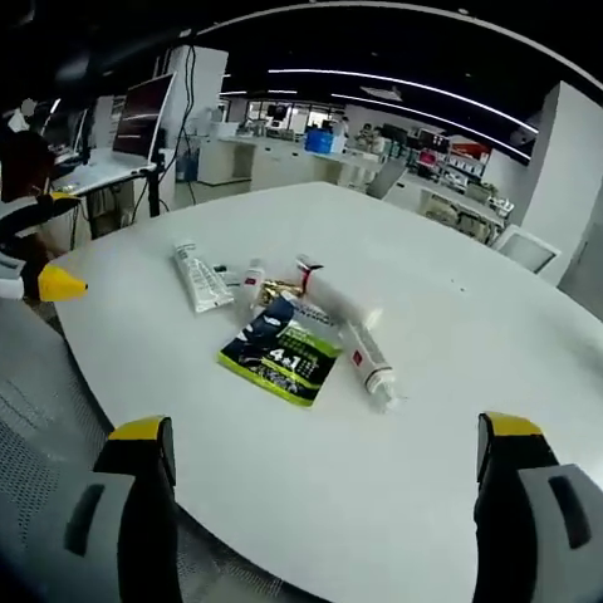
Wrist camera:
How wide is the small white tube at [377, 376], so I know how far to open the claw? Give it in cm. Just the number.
3.5
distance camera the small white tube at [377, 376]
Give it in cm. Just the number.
26.4
